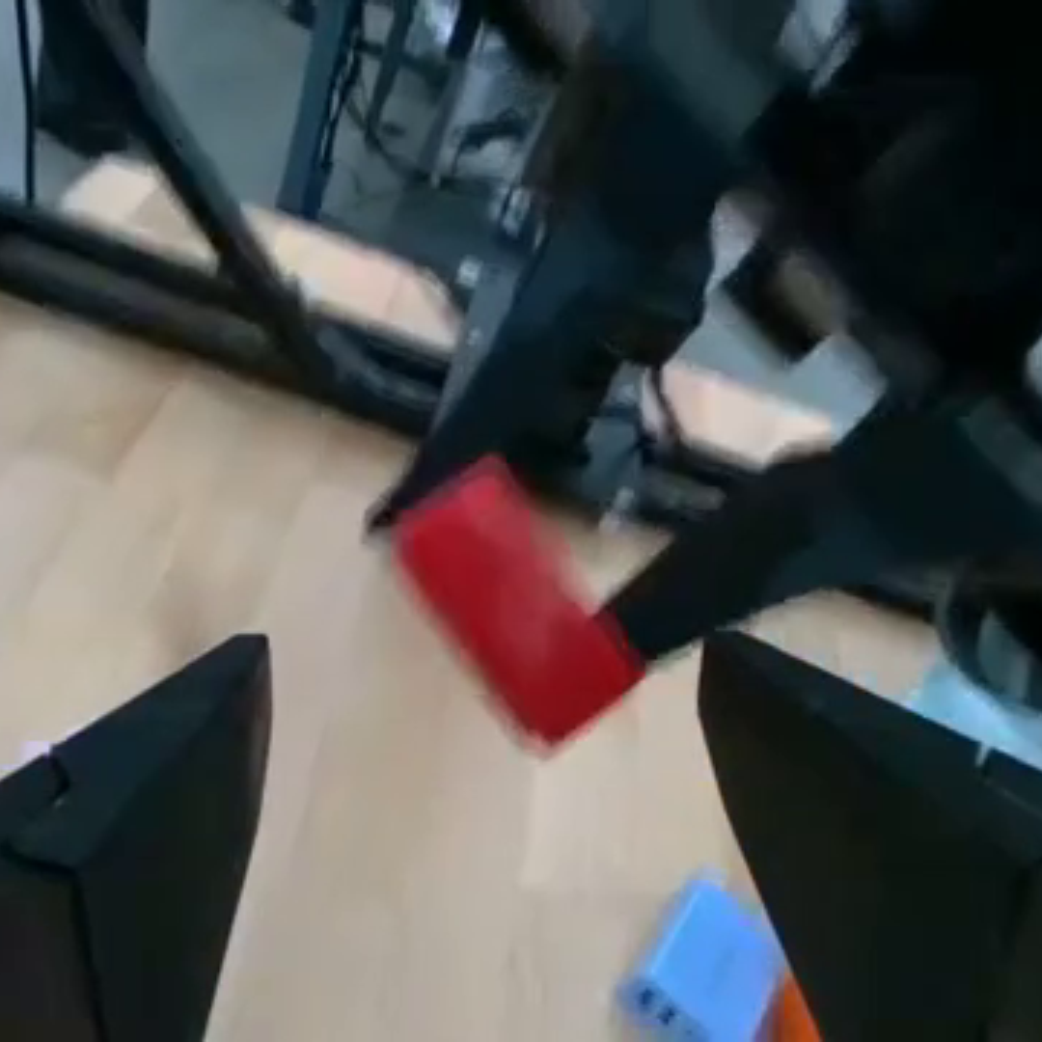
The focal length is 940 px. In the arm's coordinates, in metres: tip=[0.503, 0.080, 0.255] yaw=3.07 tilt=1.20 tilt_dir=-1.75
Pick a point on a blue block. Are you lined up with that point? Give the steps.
Blue block: pixel (699, 985)
Where the gripper would land if lowered vertically: below the picture
Gap right in the picture ~ 0.165 m
Gap up in the picture ~ 0.069 m
Picture right, in the arm's axes = (cos(yaw), sin(yaw)) = (cos(3.07), sin(3.07)) = (-0.997, 0.072)
Picture up, in the arm's axes = (-sin(yaw), cos(yaw)) = (-0.072, -0.997)
Move = gap right * picture right + gap up * picture up = 0.165 * (-0.997, 0.072) + 0.069 * (-0.072, -0.997) = (-0.169, -0.057) m
Goal = tip + move = (0.503, 0.080) + (-0.169, -0.057) = (0.334, 0.023) m
Length of the move = sqrt((-0.169)**2 + (-0.057)**2) = 0.178 m
Lined up (within 0.02 m)? 0.178 >= 0.02, so no
